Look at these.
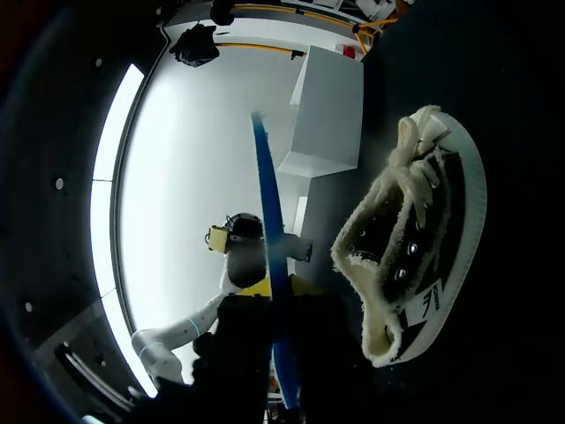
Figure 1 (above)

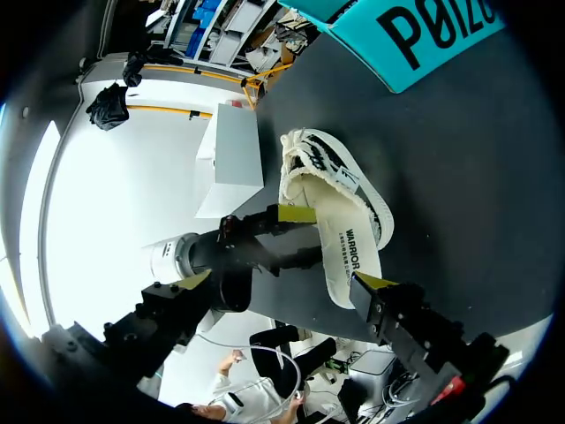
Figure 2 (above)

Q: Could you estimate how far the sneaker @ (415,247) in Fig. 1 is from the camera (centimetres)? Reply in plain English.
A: It's 9.6 centimeters away.
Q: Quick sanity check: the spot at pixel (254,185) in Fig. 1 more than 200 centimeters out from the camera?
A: no
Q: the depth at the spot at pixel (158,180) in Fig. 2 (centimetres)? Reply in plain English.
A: Looks like 140.6 centimeters.
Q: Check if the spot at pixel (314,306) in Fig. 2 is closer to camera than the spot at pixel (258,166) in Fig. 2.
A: yes
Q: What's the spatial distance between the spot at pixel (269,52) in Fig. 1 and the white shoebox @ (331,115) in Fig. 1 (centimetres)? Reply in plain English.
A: Straight line: 176.7 centimeters.
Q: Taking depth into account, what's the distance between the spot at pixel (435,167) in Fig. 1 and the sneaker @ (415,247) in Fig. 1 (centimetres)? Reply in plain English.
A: Close to 6.3 centimeters.
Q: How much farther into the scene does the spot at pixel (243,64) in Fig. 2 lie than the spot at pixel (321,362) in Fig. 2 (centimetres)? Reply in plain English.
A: 104.1 centimeters farther.
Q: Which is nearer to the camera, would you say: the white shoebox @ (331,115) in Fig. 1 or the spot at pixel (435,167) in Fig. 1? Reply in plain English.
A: The spot at pixel (435,167) in Fig. 1 is in front.
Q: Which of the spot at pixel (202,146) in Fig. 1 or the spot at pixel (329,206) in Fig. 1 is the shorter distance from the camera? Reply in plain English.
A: The spot at pixel (329,206) in Fig. 1 is nearer.
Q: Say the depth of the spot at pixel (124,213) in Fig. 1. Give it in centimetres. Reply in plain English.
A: Depth: 146.9 centimeters.
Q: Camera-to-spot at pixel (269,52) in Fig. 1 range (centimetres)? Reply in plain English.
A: 137.4 centimeters from the camera.
